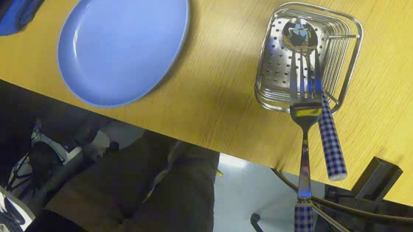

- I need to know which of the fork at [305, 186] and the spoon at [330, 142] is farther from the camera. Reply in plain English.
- The spoon, it's more distant.
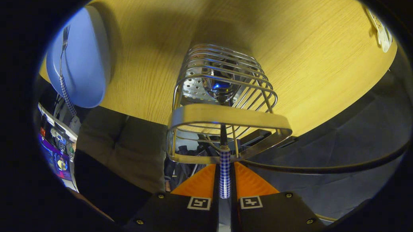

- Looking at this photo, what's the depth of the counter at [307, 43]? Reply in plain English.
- 96 millimetres from the camera.
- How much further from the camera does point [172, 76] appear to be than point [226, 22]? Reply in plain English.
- 69 millimetres behind.
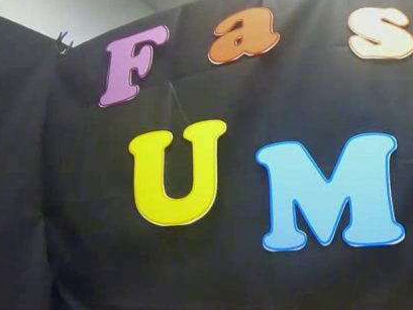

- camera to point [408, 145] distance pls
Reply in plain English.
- 726 millimetres.
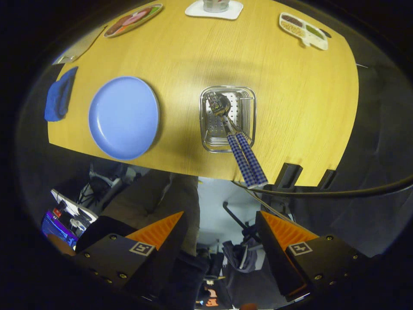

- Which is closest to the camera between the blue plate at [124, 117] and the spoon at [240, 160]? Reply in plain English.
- It's the spoon.
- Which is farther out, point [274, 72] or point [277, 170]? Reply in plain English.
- I think point [277, 170].
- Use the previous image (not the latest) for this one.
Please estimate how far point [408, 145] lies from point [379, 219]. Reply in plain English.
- About 234 millimetres apart.
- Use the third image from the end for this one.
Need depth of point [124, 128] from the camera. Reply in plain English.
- The camera is 396 millimetres from point [124, 128].
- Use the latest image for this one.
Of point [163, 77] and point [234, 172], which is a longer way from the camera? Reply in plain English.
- Point [234, 172] sits farther back.
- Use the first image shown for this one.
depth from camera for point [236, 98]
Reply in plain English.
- About 308 millimetres from the camera.
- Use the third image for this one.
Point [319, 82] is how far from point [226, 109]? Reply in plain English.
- Roughly 271 millimetres.
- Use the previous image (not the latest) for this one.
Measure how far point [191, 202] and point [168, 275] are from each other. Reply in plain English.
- My estimate is 256 millimetres.
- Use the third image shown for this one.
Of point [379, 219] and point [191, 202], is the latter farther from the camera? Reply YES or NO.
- YES
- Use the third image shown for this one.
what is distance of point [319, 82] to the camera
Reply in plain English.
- It's about 864 millimetres away.
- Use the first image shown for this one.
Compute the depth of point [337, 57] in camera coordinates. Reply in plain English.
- Depth: 259 millimetres.
